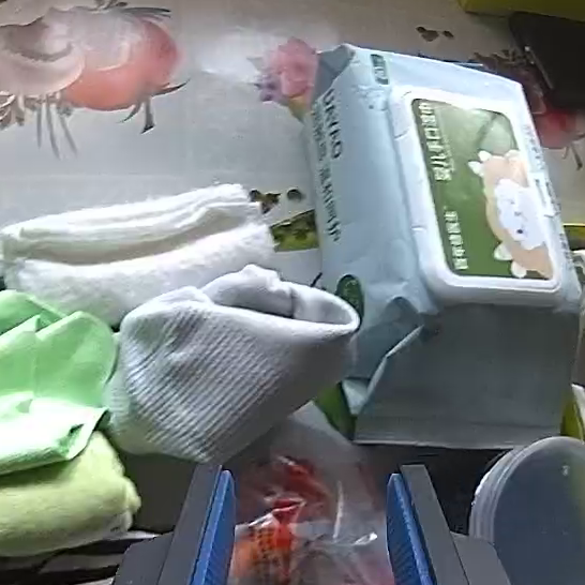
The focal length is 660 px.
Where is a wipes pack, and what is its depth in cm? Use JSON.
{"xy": [436, 211], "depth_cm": 23.5}
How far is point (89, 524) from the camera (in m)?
0.18
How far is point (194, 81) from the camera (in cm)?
30.5
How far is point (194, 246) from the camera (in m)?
0.25
